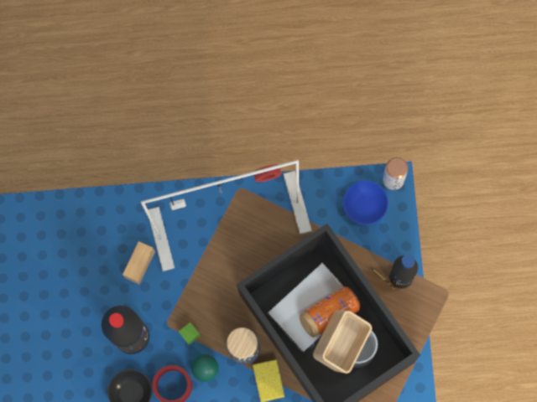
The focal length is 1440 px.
point (368, 299) distance from lens: 3.47 metres
the jar at (325, 310) z-depth: 3.41 metres
point (290, 195) camera depth: 3.60 metres
point (368, 299) distance from the jar at (325, 310): 0.13 metres
farther from camera (point (18, 310) vs point (163, 124)): point (163, 124)
